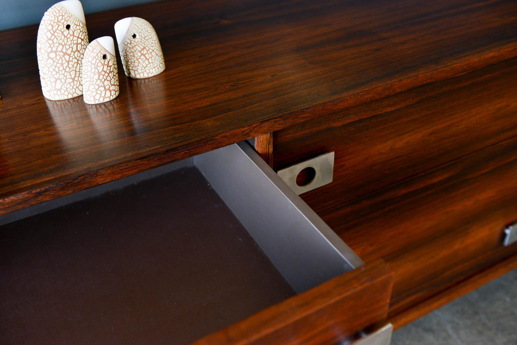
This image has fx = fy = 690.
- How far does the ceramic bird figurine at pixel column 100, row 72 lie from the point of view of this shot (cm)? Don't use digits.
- eighty centimetres
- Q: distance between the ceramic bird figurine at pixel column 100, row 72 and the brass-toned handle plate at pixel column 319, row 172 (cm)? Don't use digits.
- thirty centimetres
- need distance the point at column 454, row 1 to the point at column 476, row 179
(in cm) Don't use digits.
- twenty-eight centimetres
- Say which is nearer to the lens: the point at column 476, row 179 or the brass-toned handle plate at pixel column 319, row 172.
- the brass-toned handle plate at pixel column 319, row 172
